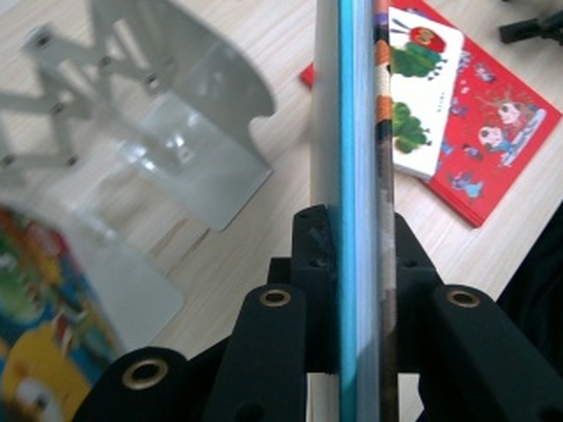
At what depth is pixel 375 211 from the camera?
0.073 m

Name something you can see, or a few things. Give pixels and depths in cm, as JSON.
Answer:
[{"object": "grey metal folding bookend rack", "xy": [150, 113], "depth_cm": 39.8}]

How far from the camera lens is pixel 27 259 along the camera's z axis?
294 mm

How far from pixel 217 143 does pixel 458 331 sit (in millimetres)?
357

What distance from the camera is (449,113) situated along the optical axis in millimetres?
398

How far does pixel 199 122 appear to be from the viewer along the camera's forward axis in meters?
0.398

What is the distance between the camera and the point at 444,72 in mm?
394

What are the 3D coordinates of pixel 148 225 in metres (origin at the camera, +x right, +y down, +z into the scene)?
(-0.125, 0.014, 0.375)

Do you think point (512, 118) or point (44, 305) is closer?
point (44, 305)

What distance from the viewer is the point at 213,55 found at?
0.254 metres

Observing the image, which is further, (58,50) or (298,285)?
(58,50)

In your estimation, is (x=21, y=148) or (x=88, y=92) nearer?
(x=88, y=92)

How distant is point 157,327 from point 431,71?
375mm

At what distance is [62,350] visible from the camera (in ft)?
0.879

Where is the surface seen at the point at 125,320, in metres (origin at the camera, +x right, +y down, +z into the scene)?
(-0.140, 0.099, 0.356)

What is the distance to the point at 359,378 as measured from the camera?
0.067 meters

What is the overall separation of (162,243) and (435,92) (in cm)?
31.5
